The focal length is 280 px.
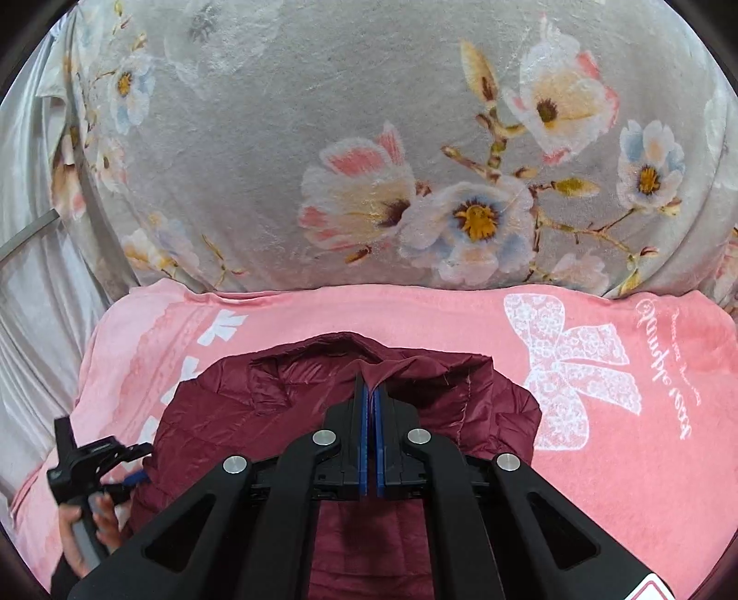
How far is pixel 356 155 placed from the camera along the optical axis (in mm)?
320

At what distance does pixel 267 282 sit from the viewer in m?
0.546

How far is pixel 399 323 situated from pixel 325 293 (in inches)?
6.34

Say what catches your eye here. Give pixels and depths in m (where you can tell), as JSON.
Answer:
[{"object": "pink towel blanket", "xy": [600, 462]}, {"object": "grey floral bed cover", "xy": [258, 194], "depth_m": 0.377}, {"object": "maroon padded jacket", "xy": [286, 406]}, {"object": "pale curtain-like cloth", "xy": [32, 277]}]

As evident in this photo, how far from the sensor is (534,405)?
0.909 feet

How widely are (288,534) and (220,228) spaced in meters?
0.509

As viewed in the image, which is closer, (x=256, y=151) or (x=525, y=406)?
(x=525, y=406)

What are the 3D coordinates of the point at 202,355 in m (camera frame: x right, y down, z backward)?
(-0.326, 0.087, -0.480)

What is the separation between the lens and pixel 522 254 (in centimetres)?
40.7

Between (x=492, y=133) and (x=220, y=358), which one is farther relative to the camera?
(x=220, y=358)

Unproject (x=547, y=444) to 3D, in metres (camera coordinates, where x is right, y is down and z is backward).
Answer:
(0.205, 0.156, -0.257)

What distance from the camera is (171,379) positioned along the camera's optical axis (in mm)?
444

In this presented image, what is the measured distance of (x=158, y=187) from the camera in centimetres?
38.6

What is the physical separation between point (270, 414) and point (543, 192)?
482mm

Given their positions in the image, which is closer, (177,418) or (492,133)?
(492,133)

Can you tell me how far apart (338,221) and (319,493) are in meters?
0.385

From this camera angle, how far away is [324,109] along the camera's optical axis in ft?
0.907

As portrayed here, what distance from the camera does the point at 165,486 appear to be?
252mm
